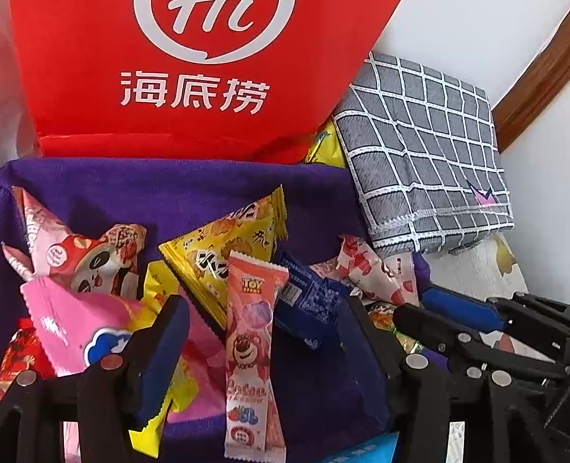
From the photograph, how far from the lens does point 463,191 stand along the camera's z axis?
0.32m

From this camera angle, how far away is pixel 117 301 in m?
0.12

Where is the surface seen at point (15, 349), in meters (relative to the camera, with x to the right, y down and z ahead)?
(-0.141, 0.065, 0.107)

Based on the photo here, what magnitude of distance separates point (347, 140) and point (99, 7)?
217mm

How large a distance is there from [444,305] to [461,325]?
0.04m

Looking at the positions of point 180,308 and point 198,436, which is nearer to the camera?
point 180,308

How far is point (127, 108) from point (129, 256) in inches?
3.74

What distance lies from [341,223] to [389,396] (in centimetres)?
20.8

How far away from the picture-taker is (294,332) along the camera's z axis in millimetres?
189

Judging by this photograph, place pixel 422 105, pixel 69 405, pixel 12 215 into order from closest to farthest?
1. pixel 69 405
2. pixel 12 215
3. pixel 422 105

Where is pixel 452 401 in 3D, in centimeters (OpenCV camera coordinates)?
(4.7, 4.6, 6.6)

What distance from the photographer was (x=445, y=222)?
0.889ft

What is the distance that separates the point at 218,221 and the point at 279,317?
0.07m

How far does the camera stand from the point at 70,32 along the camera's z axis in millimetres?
105

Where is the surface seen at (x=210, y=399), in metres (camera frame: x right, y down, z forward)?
(-0.037, 0.087, 0.139)

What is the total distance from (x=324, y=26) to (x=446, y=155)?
10.15 inches

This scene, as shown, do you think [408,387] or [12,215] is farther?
[12,215]

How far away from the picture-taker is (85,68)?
0.423ft

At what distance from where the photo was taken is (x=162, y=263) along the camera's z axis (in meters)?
0.18

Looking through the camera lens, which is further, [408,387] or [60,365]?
[60,365]

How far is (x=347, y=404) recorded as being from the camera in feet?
0.64

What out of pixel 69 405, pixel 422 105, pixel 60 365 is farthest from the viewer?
pixel 422 105

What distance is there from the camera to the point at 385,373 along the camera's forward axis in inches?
2.91
